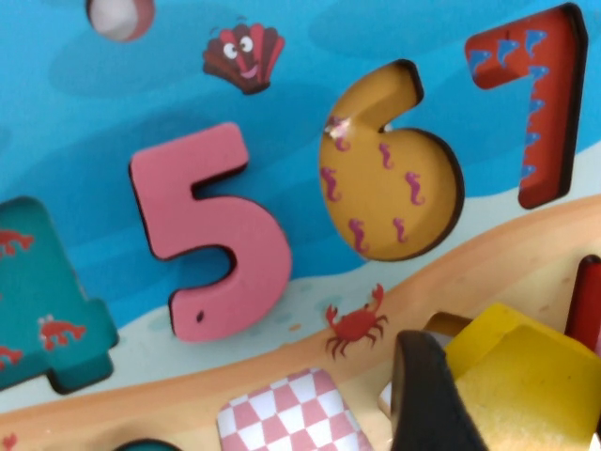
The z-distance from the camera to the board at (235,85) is 0.113 meters.
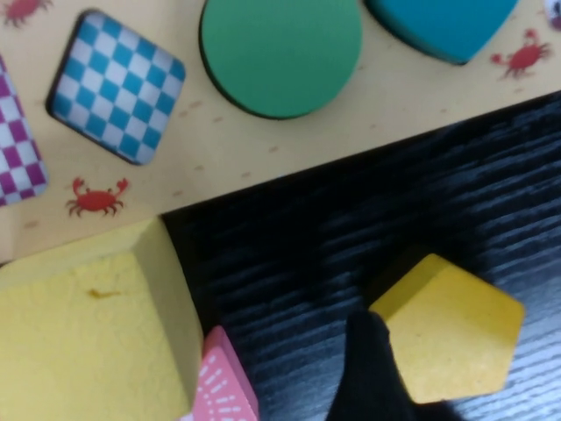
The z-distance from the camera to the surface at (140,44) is 0.116 meters.
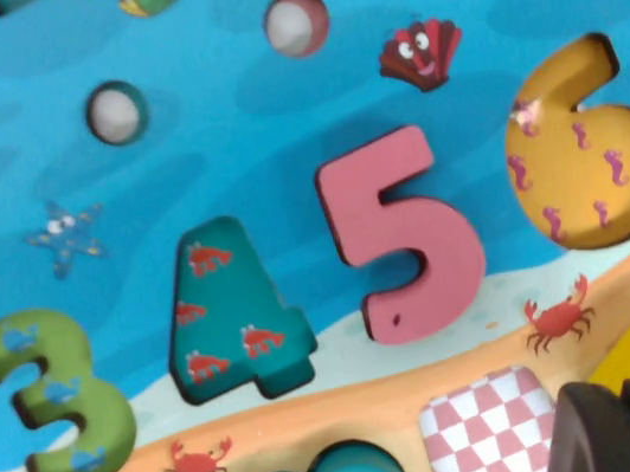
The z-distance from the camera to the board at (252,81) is 0.139 meters.
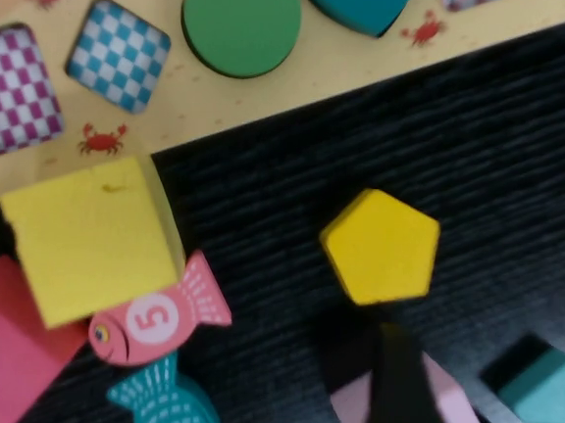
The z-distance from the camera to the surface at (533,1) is 0.188 meters.
